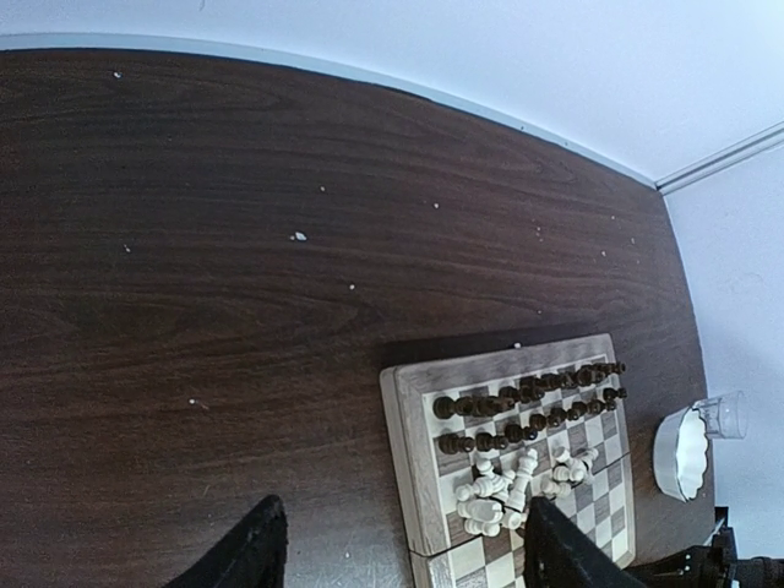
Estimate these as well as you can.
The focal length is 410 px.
[INFO] range to the board at (429, 474) from gripper tips: 19.8 cm
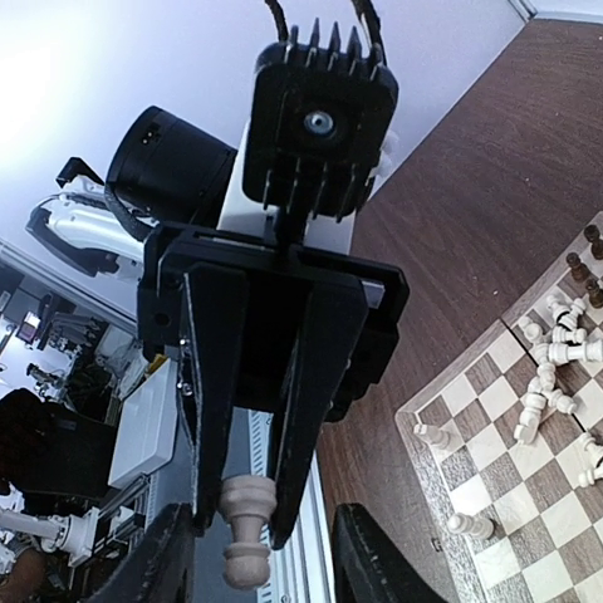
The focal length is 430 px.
[INFO] range to the white pawn at (246, 503) from gripper tips: 0.7 cm
